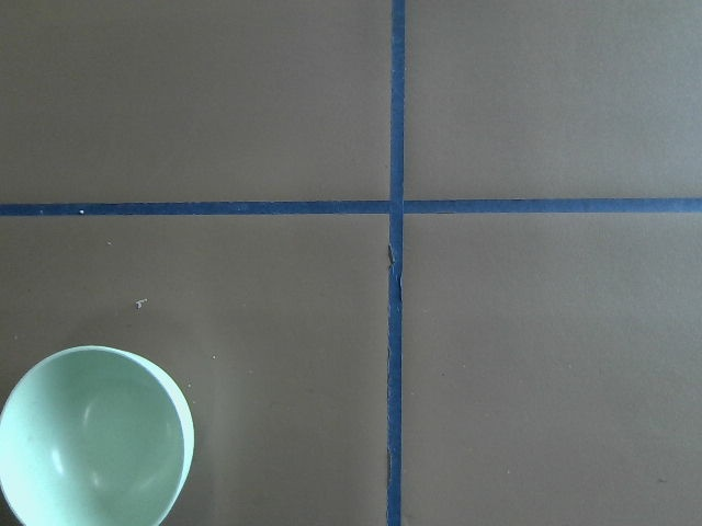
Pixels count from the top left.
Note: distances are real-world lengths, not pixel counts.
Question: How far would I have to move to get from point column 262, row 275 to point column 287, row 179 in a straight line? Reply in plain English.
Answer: 0.078 m or so.

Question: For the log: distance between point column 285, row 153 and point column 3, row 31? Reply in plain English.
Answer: It comes to 0.270 m.

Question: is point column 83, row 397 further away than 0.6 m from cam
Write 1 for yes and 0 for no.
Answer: 0

